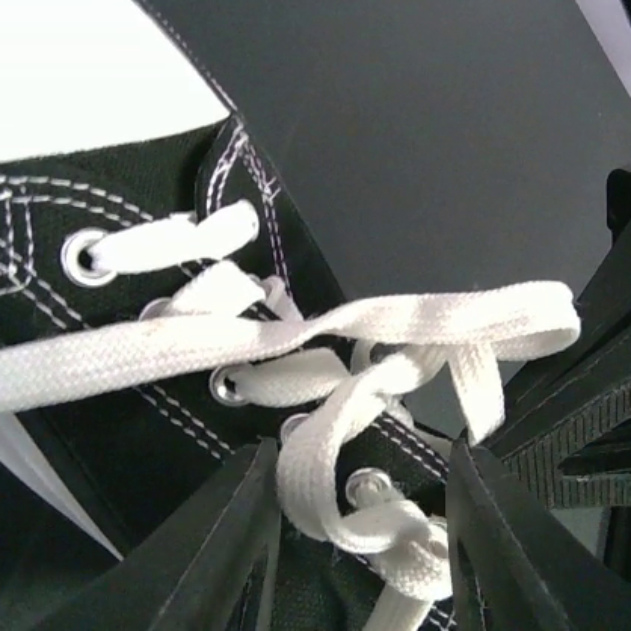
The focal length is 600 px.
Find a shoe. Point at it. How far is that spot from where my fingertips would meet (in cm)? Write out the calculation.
Where the fingertips would meet: at (363, 478), depth ≈ 9.6 cm
Shoe: at (107, 292), depth ≈ 9.9 cm
Ahead = object depth - fingertip depth = 9.9 - 9.6 = 0.3 cm
Right of the fingertips ≈ -4.3 cm
Down from the fingertips ≈ -3.0 cm
Distance = √(ahead² + right² + down²) = √(0.3² + (-4.3)² + (-3.0)²) = 5.3 cm
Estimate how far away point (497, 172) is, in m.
0.304
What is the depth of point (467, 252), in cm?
25.8
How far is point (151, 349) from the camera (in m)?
0.095
